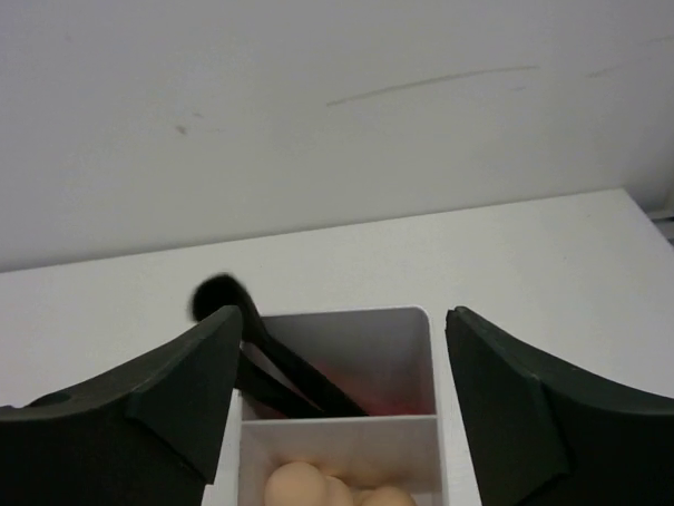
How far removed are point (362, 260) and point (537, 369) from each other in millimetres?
340

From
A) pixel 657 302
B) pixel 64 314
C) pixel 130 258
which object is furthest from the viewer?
pixel 130 258

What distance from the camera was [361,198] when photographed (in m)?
0.449

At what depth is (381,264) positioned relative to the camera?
16.53 inches

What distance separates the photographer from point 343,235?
0.457m

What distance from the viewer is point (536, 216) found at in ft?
1.428

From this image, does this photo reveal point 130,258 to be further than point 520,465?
Yes

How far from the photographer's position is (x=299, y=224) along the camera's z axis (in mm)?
469

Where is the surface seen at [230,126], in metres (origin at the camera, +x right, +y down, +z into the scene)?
(-0.095, -0.113, 0.394)

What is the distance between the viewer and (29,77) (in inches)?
14.40

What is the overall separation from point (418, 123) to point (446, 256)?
127 mm

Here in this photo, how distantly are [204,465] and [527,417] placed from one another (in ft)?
0.271

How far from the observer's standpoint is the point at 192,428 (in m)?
0.108

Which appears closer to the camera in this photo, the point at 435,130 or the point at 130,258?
the point at 435,130

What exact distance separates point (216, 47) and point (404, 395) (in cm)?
29.7

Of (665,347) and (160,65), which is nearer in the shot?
(665,347)

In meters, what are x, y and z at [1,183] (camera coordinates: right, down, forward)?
(-0.326, -0.068, 0.434)

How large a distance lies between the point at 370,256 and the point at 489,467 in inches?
12.70

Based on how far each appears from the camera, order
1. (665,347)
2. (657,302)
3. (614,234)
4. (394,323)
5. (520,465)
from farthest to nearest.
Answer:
(614,234)
(657,302)
(665,347)
(394,323)
(520,465)

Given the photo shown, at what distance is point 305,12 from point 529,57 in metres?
0.187

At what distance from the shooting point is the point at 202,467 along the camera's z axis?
4.49 inches

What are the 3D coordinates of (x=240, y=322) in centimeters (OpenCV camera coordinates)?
(-3.5, 2.5, 15.8)

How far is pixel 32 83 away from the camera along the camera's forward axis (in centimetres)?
36.9
